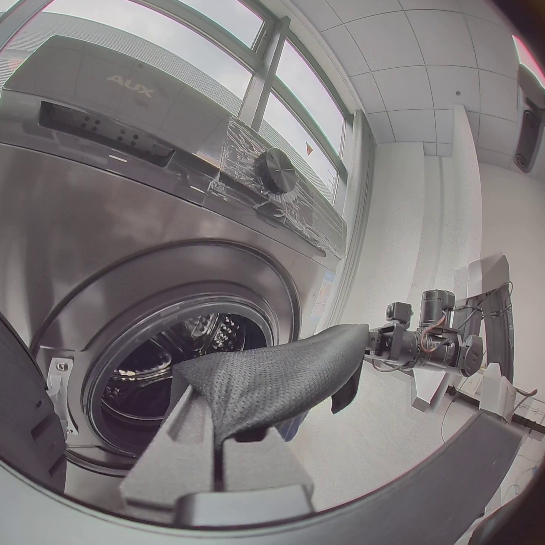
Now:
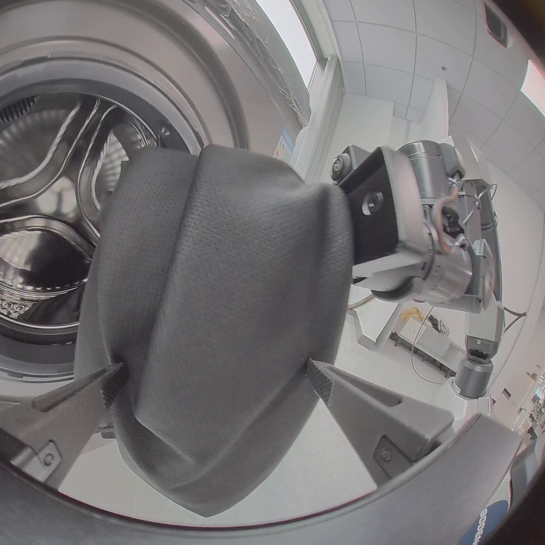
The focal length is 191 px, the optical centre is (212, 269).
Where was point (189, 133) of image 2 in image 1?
[261, 319]
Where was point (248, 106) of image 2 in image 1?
[298, 279]
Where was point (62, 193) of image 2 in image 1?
hidden
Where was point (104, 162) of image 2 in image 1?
hidden
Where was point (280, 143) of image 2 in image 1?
[323, 283]
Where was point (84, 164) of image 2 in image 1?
hidden
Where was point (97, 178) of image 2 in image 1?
hidden
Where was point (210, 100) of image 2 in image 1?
[273, 289]
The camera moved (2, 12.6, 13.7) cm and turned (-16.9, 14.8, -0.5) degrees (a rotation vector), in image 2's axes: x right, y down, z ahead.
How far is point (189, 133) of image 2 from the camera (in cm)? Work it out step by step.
In image 1: (261, 319)
Lens distortion: too large to triangulate
Depth by eye ≈ 16.5 cm
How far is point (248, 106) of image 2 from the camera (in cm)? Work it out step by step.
In image 1: (298, 279)
Lens distortion: too large to triangulate
Depth by eye ≈ 19.1 cm
